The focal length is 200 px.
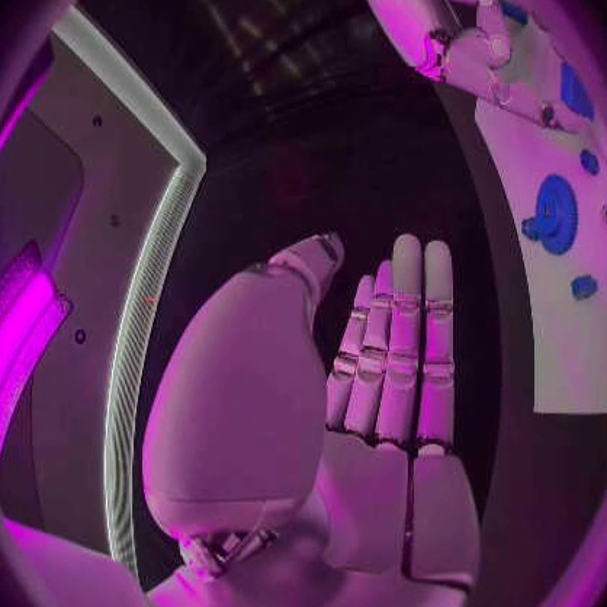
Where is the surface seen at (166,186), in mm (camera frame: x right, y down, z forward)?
(-960, -670, 1099)

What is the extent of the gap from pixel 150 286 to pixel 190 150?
3.086ft

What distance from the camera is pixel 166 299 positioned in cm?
92.7

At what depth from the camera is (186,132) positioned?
3.849 feet

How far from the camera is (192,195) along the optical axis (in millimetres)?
1285

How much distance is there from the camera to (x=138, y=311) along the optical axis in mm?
863

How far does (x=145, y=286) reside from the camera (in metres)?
0.92

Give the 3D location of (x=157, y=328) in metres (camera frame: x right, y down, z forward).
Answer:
(-0.784, 0.100, 0.882)

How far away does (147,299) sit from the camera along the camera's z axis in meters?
0.92

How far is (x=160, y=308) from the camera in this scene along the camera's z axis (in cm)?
93.6

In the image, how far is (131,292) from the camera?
0.84 metres

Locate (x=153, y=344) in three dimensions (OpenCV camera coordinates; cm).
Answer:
(-80.2, 16.7, 85.7)

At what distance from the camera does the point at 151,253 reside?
3.184ft
